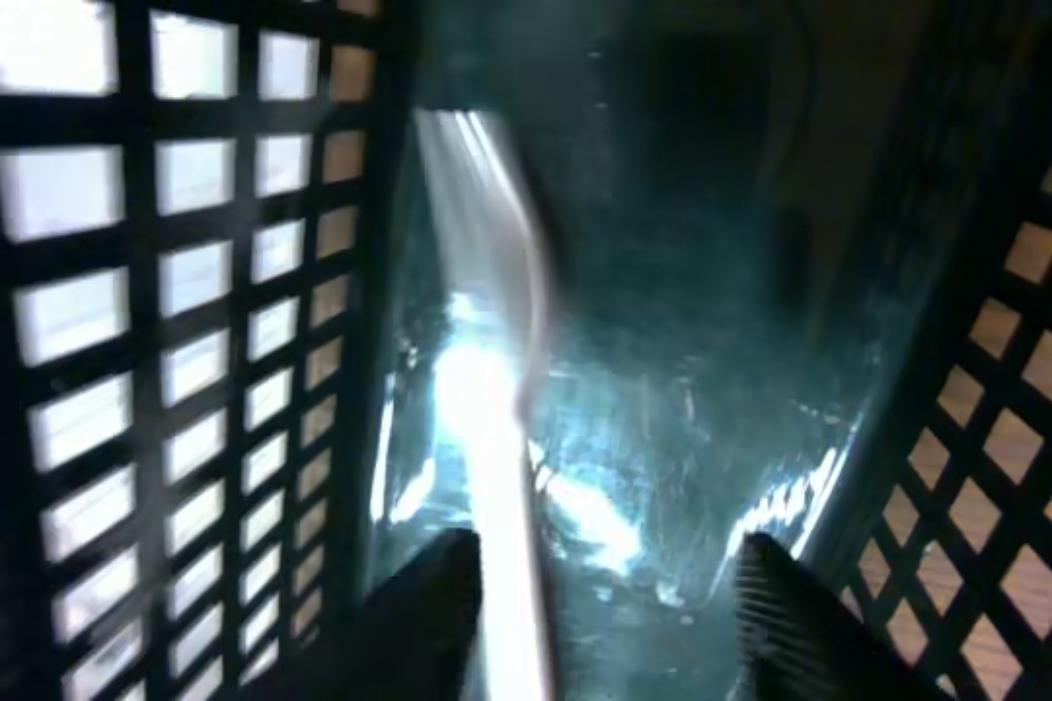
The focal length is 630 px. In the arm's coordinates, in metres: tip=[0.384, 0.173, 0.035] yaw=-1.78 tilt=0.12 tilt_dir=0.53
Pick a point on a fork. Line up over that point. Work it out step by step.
Fork: at (499, 448)
Going straight down, the gripper lands at: (623, 431)
Offset right in the picture: about -0.028 m
Offset up in the picture: about -0.006 m
Picture right, in the arm's axes = (cos(yaw), sin(yaw)) = (cos(-1.78), sin(-1.78)) = (-0.208, -0.978)
Picture up, in the arm's axes = (-sin(yaw), cos(yaw)) = (0.978, -0.208)
Move = offset right * picture right + offset up * picture up = -0.028 * (-0.208, -0.978) + (-0.006) * (0.978, -0.208) = (0.000, 0.029) m
New position = tip + move = (0.384, 0.173) + (0.000, 0.029) = (0.384, 0.202) m
Distance to move = sqrt(0.000^2 + 0.029^2) = 0.029 m
Already lined up (within 0.02 m)? 0.029 >= 0.02, so no
